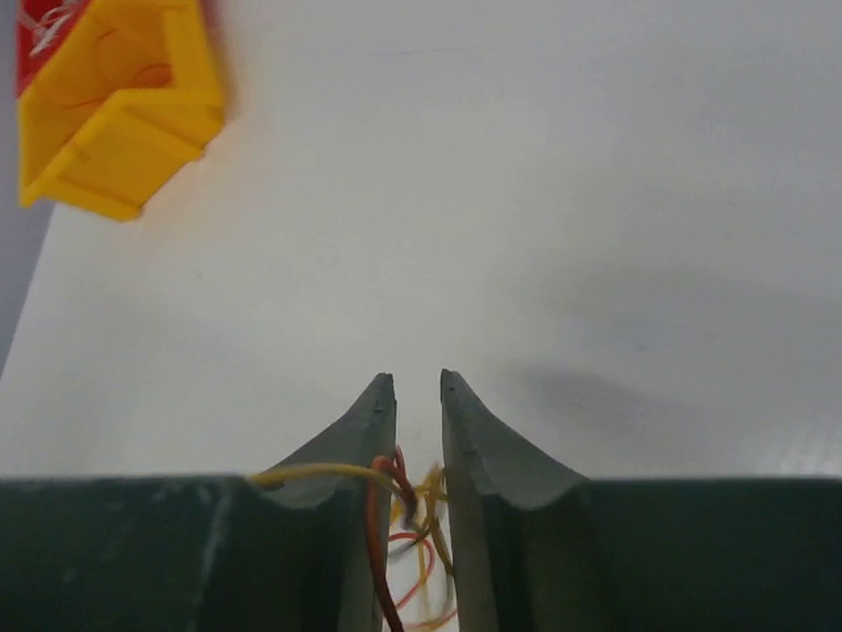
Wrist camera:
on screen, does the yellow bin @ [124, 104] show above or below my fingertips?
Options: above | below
above
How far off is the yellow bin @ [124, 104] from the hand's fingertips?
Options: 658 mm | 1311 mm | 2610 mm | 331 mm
331 mm
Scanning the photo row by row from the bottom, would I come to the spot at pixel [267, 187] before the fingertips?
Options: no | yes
no
